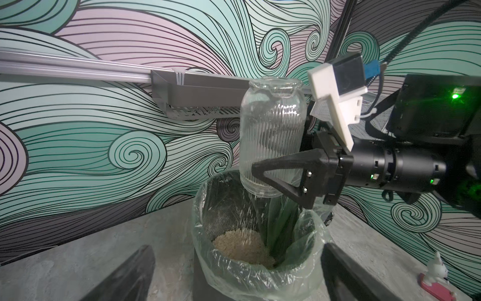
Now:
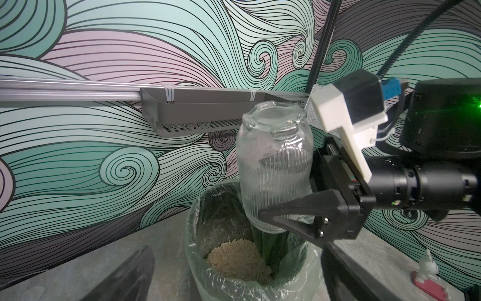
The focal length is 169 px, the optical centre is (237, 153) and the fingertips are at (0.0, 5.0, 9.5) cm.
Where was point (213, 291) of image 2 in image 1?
[218, 271]
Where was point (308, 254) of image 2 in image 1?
[316, 243]
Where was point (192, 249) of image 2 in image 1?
[198, 229]
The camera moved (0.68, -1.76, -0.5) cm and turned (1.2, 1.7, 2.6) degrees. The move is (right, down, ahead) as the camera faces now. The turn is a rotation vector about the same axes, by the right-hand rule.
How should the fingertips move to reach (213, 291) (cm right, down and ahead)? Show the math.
Same point in image 1: (218, 271)
Lens distortion: small, but non-square pixels can throw off triangulation
Depth ≈ 20.5 cm
Right of the camera ≈ -2.9 cm
Down from the camera ≈ 15.6 cm
Offset = (right, down, depth) - fingertips = (-2.9, 15.6, 20.5) - (0.0, 5.0, 9.5) = (-2.9, 10.6, 11.0) cm
Between the fingers? no
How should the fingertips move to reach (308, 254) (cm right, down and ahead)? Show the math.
Same point in image 1: (316, 243)
Lens distortion: small
With the camera's turn undone = (316, 243) rotated by (-1.2, -1.7, -2.6) degrees = (315, 243)
Parallax in y = 243 - 254 = -11 px
Pixels from centre = 243 - 153 = 90 px
Depth = (focal length * move down - pixels from centre * move ahead) / parallax = (169 * (-1.76) - 90 * (-0.5)) / (-11) = (-297.44 - (-45)) / (-11) = -252.44 / (-11) = 22.9 cm
Right of the camera ≈ 9.7 cm
Down from the camera ≈ 12.8 cm
Offset = (right, down, depth) - fingertips = (9.7, 12.8, 22.9) - (0.0, 5.0, 9.5) = (9.7, 7.8, 13.4) cm
Between the fingers? no
